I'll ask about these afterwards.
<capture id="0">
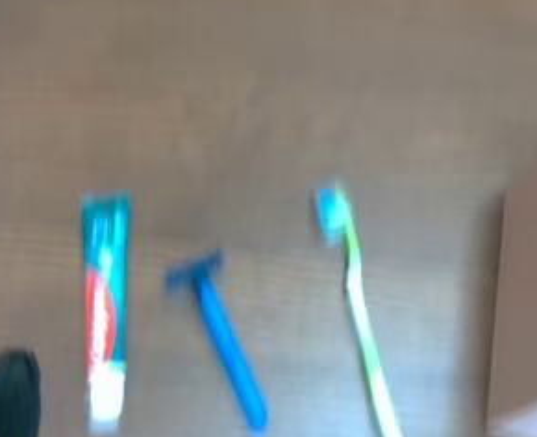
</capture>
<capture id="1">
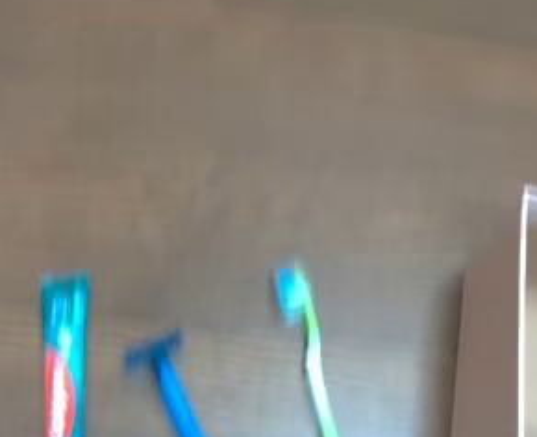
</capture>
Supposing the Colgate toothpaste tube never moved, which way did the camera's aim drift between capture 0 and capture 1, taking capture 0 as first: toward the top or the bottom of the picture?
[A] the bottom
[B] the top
B
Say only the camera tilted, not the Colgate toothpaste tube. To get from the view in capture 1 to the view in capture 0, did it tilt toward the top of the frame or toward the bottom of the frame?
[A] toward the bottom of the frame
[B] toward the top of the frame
A
